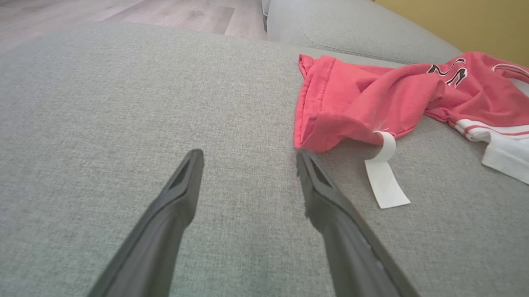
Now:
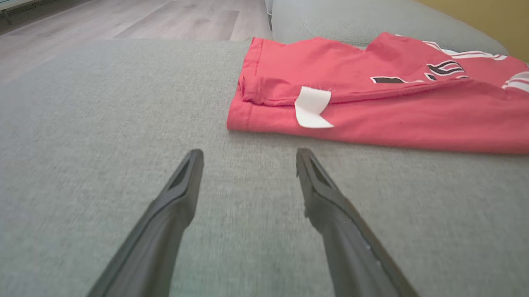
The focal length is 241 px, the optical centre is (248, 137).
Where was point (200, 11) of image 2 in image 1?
[195, 4]
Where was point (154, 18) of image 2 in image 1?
[148, 5]
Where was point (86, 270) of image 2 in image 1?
[98, 245]
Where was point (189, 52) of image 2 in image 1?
[194, 42]
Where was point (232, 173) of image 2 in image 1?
[242, 161]
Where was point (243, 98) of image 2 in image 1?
moved
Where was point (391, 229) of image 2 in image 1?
[387, 222]
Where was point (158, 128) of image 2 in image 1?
[167, 112]
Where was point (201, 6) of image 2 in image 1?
out of view
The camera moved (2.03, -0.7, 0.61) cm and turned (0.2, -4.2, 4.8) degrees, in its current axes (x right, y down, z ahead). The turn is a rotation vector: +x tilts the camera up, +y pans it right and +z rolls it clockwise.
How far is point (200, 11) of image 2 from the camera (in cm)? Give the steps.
Same point in image 1: (195, 4)
Lens distortion: small
Without the rotation = (195, 4) rotated by (-0.2, 4.2, -4.8) degrees = (203, 11)
Shift in x = 203 - 200 = 3 px, too small to triangulate
Depth ≈ 207.2 cm
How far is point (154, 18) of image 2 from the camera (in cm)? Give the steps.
Same point in image 1: (148, 5)
Lens distortion: small
Without the rotation = (148, 5) rotated by (-0.2, 4.2, -4.8) degrees = (158, 18)
Shift in x = 158 - 154 = 4 px, too small to triangulate
Depth ≈ 183.3 cm
